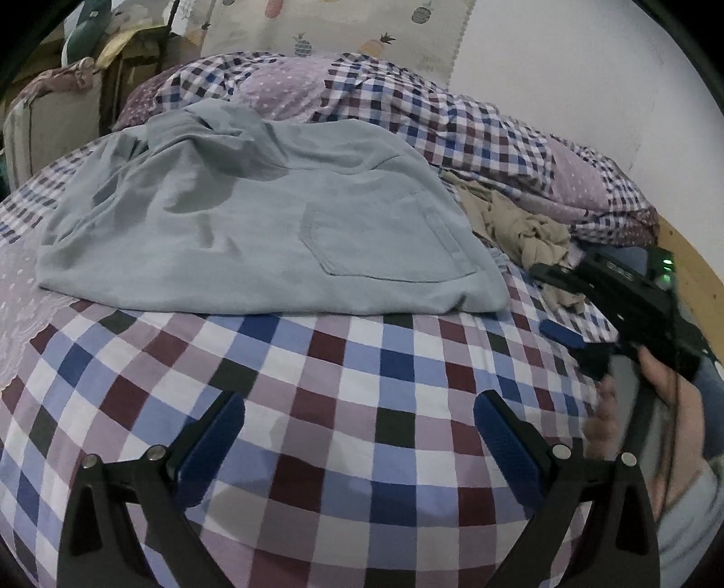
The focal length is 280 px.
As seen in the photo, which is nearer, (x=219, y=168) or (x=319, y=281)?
(x=319, y=281)

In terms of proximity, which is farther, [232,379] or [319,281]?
[319,281]

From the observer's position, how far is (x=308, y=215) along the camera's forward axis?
30.2 cm

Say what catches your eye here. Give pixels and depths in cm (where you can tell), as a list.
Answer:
- pale grey-blue garment (254, 226): 26.2 cm
- bed (353, 376): 17.6 cm
- bunched checked duvet (407, 113): 52.3 cm
- small green light (666, 262)

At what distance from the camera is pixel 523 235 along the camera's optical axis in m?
0.337

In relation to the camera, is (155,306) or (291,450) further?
(155,306)

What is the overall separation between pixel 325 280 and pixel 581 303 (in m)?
0.395

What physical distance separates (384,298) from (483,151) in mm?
580

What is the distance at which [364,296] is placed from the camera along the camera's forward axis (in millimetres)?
222

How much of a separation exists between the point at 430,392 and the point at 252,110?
19.08 inches

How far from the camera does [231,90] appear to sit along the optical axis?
1.541 ft

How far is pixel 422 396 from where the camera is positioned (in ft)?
0.573

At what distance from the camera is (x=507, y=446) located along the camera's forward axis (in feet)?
0.248

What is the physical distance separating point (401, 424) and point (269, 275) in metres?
0.146

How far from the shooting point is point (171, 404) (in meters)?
0.117

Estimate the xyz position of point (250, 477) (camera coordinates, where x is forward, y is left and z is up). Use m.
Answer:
(0.106, 0.050, -0.077)

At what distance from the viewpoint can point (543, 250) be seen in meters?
0.329

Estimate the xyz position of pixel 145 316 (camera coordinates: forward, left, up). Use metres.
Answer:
(0.154, 0.148, -0.002)
